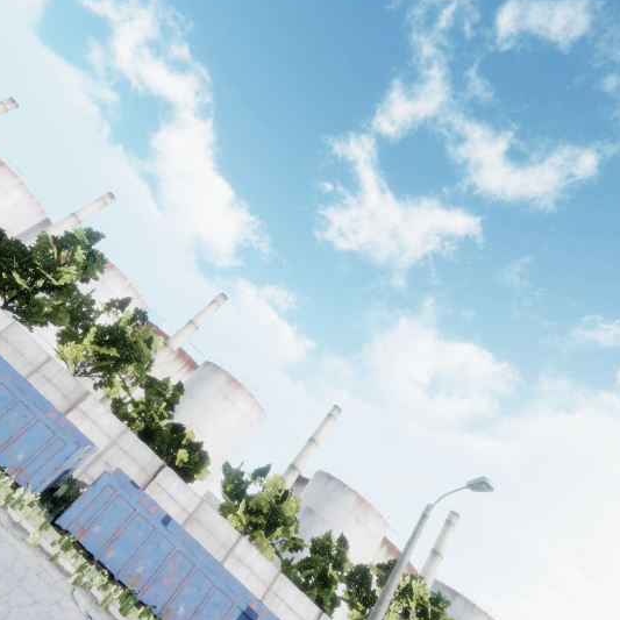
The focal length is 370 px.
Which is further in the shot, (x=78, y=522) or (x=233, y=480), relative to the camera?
(x=233, y=480)

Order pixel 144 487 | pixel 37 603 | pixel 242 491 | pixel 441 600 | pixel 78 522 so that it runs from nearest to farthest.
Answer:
pixel 37 603
pixel 78 522
pixel 144 487
pixel 242 491
pixel 441 600

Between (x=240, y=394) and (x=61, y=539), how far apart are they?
40655 millimetres

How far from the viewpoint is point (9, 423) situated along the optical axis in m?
12.9

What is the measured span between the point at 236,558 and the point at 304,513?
37.0 m

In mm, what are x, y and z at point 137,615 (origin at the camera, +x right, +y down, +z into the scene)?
(-5819, 10256, 12191)

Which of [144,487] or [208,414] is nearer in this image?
[144,487]

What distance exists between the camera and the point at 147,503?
1716 centimetres

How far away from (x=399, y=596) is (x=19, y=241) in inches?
1341

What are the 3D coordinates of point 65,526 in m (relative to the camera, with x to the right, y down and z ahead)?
(-8.56, 7.56, 12.49)

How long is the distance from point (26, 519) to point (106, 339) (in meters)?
14.2

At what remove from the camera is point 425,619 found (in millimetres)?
24564

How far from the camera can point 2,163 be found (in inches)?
2006

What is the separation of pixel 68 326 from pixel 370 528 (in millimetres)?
47825

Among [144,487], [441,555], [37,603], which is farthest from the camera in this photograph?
[441,555]

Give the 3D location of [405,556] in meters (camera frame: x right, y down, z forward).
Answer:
(3.32, 8.82, 13.62)

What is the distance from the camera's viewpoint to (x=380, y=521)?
53958mm

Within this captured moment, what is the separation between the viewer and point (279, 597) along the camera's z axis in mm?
20247

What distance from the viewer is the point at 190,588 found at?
13.3 metres

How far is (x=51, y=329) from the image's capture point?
46.4 meters

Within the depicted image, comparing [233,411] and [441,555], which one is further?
[441,555]

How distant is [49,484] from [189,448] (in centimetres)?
1118

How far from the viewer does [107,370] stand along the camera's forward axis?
23821 mm
